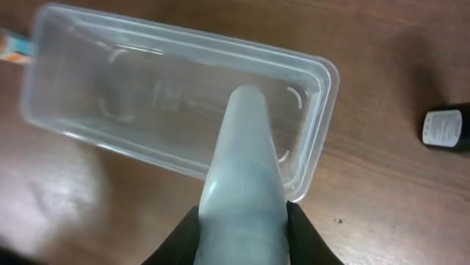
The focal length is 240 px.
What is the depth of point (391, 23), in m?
0.28
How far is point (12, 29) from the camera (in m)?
0.38
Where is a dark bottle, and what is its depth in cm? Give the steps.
Pixel: (446, 122)
Opposite edges: (445, 105), (445, 149)
Size in the image = 149 - 105 = 44 px
Real size ≈ 4.7 cm
Distance = focal length · real size / size in the image = 240 · 4.7 / 44 = 25.6 cm
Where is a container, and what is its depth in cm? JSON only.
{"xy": [133, 79], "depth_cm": 34.5}
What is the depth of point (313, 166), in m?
0.22
